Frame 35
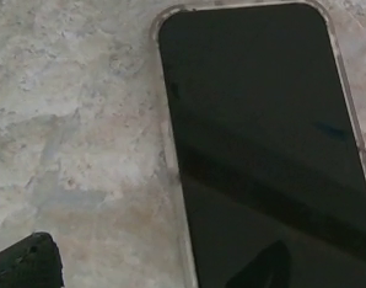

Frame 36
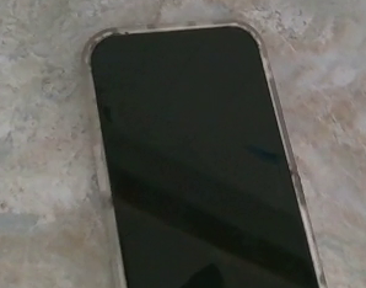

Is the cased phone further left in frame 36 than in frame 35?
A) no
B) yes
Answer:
B
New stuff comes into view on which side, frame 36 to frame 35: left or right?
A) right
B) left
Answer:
B
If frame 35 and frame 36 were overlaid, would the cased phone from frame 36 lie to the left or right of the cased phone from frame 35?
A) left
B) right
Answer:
A
